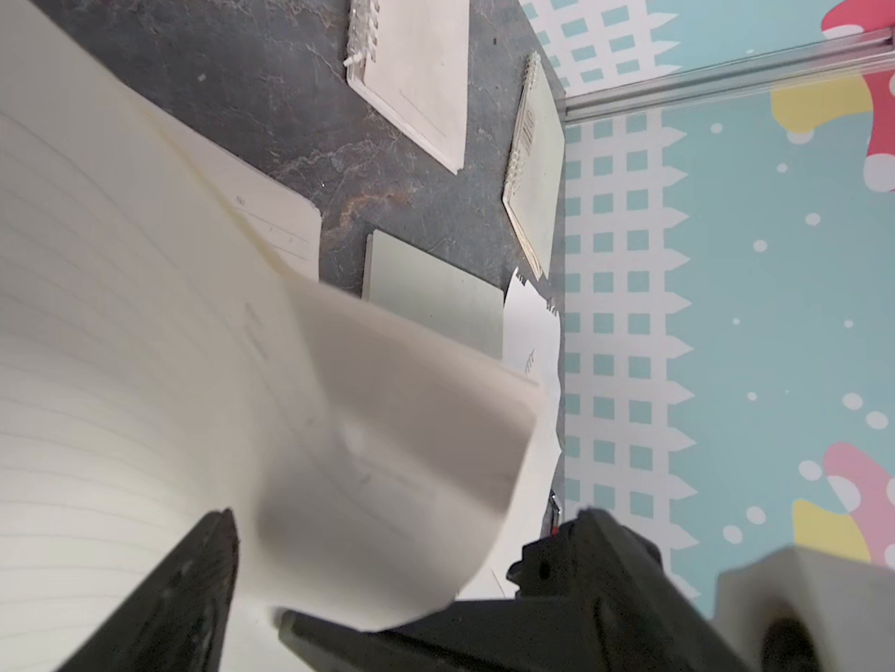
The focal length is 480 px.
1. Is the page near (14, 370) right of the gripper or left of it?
left
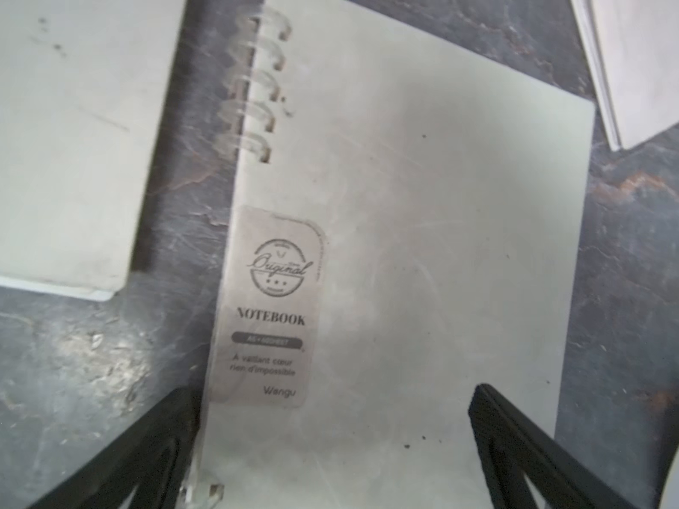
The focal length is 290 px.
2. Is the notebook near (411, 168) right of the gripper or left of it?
right
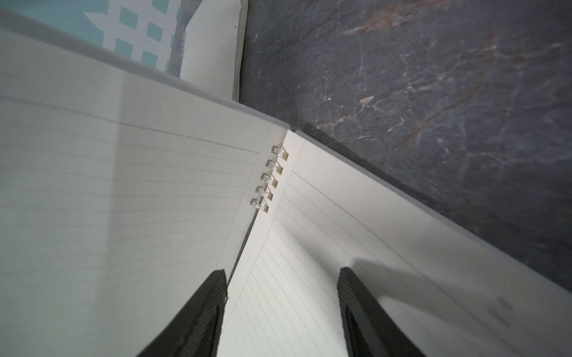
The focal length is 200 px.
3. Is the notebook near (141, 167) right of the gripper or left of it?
left
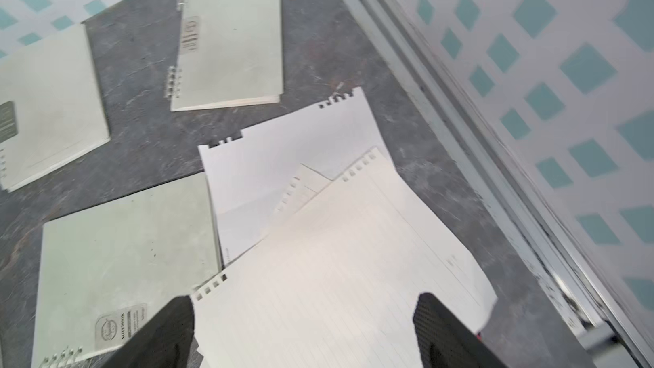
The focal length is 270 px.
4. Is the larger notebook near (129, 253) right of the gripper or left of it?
left
